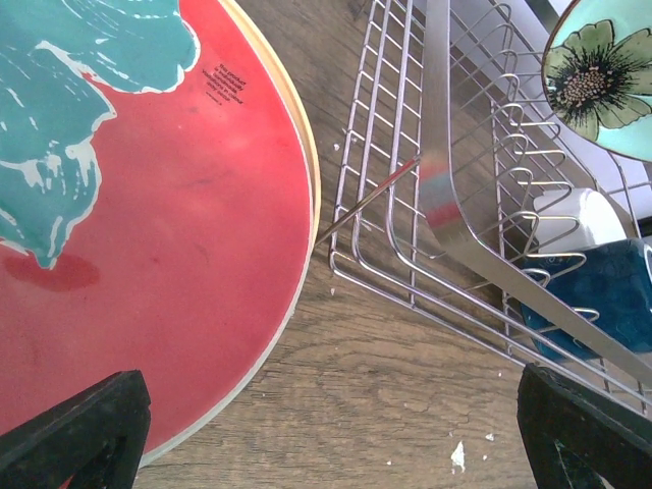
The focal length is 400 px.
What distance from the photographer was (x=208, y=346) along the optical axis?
133 millimetres

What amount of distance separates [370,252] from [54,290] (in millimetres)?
190

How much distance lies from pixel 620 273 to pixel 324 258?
0.729ft

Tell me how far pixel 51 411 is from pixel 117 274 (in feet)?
0.212

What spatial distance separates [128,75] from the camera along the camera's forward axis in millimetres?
158

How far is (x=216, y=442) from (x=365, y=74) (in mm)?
283

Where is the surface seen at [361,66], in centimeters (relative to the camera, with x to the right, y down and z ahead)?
(2.5, -14.9, 32.7)

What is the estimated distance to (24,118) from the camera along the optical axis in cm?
12.6

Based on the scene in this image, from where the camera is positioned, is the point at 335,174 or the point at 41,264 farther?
the point at 335,174

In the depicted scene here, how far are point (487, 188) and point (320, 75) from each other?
22.0 centimetres

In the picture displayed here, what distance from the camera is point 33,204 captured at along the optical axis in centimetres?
11.9

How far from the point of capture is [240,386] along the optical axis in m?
0.129

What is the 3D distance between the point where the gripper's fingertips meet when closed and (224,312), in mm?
63

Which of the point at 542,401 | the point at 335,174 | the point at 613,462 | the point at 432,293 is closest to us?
the point at 613,462

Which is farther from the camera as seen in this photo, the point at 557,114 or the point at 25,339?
the point at 557,114

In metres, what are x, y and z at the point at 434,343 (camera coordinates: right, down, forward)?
(0.075, 0.069, 0.285)

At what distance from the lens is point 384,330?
0.257m

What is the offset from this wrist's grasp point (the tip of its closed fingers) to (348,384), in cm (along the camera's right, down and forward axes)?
(1.0, 4.3, 13.1)

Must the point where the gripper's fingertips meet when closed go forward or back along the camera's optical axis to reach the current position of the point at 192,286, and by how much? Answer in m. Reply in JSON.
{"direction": "forward", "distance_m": 0.048}

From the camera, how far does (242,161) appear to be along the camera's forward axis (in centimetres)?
18.0

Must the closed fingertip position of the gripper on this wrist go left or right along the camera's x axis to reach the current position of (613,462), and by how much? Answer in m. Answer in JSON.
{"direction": "right", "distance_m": 0.045}

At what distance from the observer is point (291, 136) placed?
0.194 meters

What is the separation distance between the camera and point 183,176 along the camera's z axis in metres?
0.160

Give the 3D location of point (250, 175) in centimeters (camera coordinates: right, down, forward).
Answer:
(-3.6, -3.2, 17.9)

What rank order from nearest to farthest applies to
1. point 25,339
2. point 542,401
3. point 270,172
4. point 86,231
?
1. point 542,401
2. point 25,339
3. point 86,231
4. point 270,172

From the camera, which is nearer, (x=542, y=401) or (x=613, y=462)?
(x=613, y=462)

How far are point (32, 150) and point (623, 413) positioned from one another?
6.51 inches
